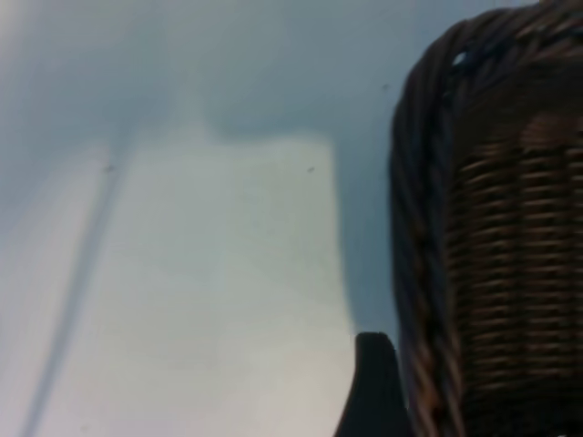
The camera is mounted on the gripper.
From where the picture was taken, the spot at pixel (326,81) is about 23 cm away.
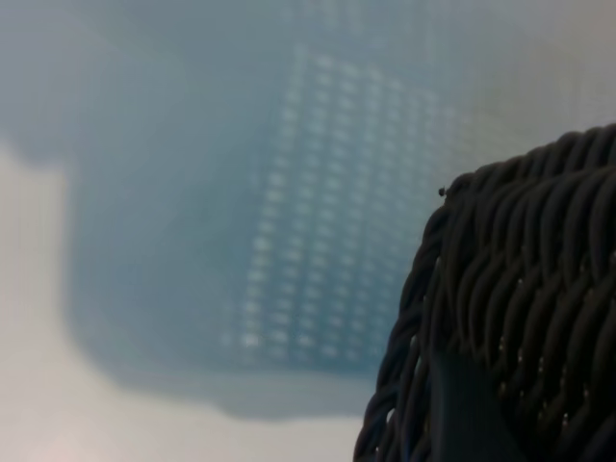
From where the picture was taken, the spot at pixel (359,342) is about 29 cm away.
